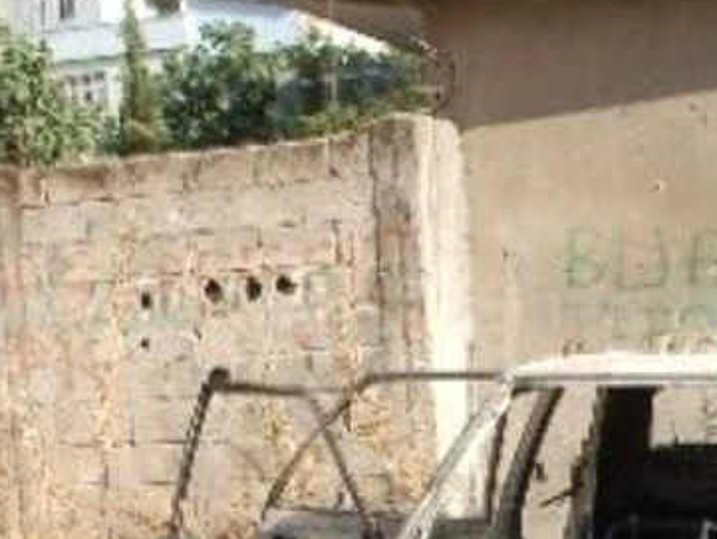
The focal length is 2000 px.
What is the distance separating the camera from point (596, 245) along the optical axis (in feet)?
29.9

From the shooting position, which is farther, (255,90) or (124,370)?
(255,90)

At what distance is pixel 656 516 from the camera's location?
17.0ft

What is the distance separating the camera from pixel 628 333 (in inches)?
358

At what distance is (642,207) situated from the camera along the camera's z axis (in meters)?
9.05

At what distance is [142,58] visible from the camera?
22.2 m

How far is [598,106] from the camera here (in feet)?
29.9

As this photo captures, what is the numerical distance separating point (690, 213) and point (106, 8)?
96.6ft

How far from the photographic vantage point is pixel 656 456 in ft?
17.3

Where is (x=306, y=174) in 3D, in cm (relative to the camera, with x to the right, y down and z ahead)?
(-23, -44, 946)

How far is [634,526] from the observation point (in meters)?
5.06

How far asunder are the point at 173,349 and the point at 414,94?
4.19 m

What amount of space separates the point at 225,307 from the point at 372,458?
1070 millimetres

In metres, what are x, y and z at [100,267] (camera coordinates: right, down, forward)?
(-1.22, 0.00, 9.98)

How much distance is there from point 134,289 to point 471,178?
1.74 metres

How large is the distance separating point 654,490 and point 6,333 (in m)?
5.53

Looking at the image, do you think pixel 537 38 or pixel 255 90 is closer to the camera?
pixel 537 38

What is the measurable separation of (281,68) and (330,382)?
12496 millimetres

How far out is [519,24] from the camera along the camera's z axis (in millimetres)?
9278

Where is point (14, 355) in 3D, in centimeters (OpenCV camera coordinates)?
(-165, 43, 1016)
